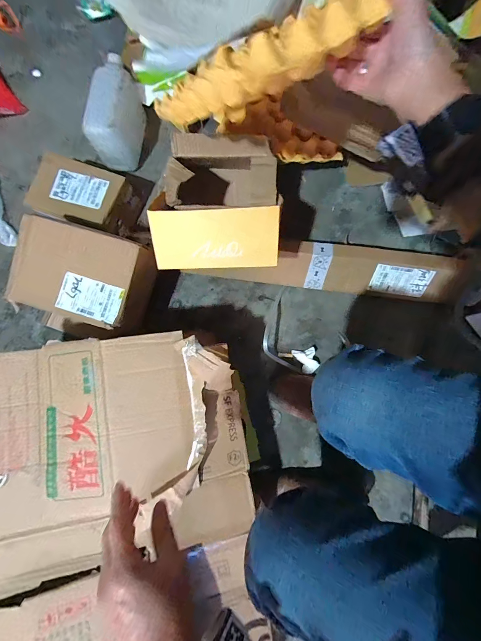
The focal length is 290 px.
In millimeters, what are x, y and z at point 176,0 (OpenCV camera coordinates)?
(-156, -779, 693)

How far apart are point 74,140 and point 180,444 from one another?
0.92 metres

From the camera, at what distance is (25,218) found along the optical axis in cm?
57.4

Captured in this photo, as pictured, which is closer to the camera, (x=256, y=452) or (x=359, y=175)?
(x=256, y=452)

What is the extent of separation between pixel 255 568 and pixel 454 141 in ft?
1.53

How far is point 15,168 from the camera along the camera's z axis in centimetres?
86.4

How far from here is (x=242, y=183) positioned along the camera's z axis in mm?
679

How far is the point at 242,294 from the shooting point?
764 millimetres

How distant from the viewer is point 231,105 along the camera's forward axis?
303 mm

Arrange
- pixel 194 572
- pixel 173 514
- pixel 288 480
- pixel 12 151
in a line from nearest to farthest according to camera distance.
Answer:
pixel 173 514 < pixel 194 572 < pixel 288 480 < pixel 12 151

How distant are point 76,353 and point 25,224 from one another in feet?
0.96

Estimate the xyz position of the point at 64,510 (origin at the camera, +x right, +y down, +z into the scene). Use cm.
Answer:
(-30.3, 32.8, 49.9)

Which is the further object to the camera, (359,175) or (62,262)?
(359,175)

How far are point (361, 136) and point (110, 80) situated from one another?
61.6cm

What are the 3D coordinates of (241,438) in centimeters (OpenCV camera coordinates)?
(0.2, 23.0, 56.5)

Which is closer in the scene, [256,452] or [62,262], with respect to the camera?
[62,262]

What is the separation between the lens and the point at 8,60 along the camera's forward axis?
0.94 m

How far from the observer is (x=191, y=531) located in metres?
0.50

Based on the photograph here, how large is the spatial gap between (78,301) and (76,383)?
176mm

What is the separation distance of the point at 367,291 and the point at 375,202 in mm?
264

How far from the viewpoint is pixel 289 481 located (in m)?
0.66

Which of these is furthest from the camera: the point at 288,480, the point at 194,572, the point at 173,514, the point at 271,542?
the point at 288,480

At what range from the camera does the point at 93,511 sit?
49.5cm
